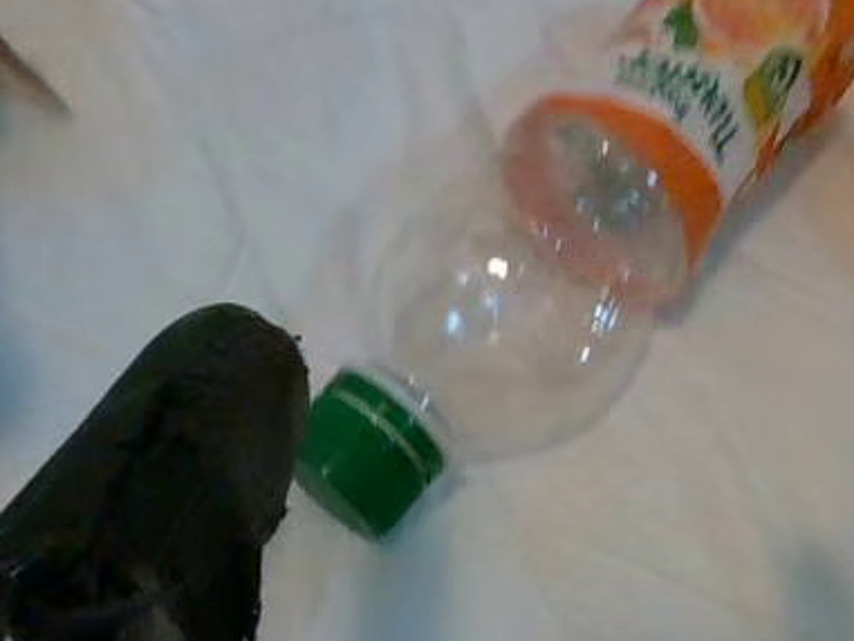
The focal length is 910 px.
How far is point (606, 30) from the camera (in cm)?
29.3
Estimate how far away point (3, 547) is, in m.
0.062
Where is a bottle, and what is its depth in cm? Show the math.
Location: (521, 288)
Endpoints: (493, 161), (677, 297)
Span in the image = √((677 - 493)² + (297 - 161)²) = 229 px
True span ≈ 5.5 cm
Depth = focal length · true span / span in the image = 910 · 5.5 / 229 = 21.9 cm
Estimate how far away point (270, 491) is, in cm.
8.8
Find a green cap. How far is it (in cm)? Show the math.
Location: (370, 456)
Endpoints: (321, 502), (405, 403)
Span in the image = √((405 - 321)² + (502 - 403)²) = 130 px
True span ≈ 2.7 cm
Depth = focal length · true span / span in the image = 910 · 2.7 / 130 = 18.9 cm
